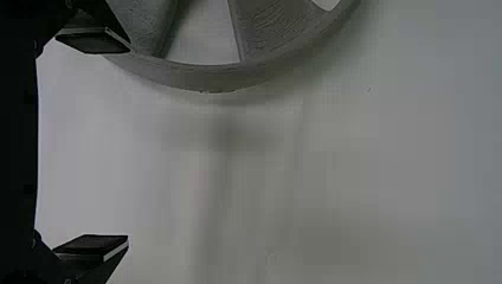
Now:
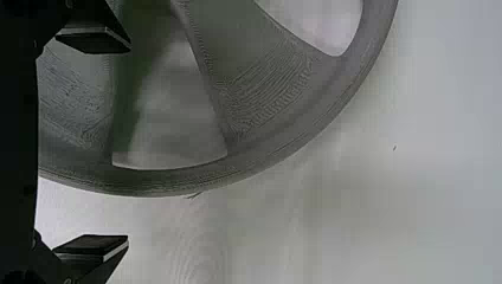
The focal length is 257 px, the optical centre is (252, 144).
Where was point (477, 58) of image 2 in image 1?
[437, 30]
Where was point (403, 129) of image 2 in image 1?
[377, 75]
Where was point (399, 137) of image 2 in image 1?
[373, 81]
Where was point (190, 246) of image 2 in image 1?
[202, 145]
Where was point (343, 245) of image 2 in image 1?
[323, 160]
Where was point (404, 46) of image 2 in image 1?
[382, 14]
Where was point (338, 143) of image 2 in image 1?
[325, 80]
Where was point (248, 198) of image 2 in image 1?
[252, 113]
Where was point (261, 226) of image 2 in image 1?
[260, 136]
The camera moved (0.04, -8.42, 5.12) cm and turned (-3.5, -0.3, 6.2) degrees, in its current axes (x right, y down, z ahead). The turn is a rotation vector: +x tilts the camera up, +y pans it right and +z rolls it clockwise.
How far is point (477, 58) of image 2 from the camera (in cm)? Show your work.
Match in image 1: (437, 30)
Lens distortion: small
Without the rotation = (437, 30) rotated by (3.5, 0.3, -6.2) degrees = (430, -10)
Shift in y = -10 - 58 = -68 px
Pixels from centre = -10 - 144 = -154 px
Depth = (focal length × move down - pixels from centre × move ahead) / shift = (257 × (-8.42) - (-154) × 5.12) / (-68) = (-2163.94 - (-788.48)) / (-68) = -1375.46 / (-68) = 20.2 cm
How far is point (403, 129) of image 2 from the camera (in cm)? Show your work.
Match in image 1: (377, 75)
Lens distortion: small
Without the rotation = (377, 75) rotated by (3.5, 0.3, -6.2) degrees = (372, 44)
Shift in y = 44 - 129 = -85 px
Pixels from centre = 44 - 144 = -100 px
Depth = (focal length × move down - pixels from centre × move ahead) / shift = (257 × (-8.42) - (-100) × 5.12) / (-85) = (-2163.94 - (-512)) / (-85) = -1651.94 / (-85) = 19.4 cm
